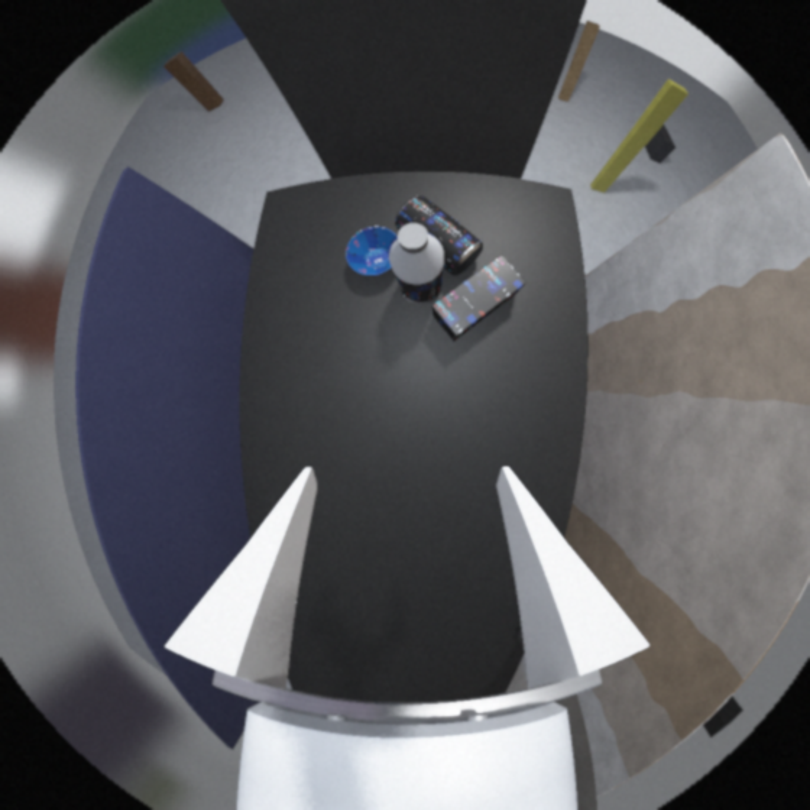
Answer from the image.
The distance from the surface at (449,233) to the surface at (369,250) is 135 mm.
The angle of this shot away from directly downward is 7°.
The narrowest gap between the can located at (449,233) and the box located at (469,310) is 23 mm.
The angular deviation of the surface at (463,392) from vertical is 90°.
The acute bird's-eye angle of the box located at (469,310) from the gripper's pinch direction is 38°.
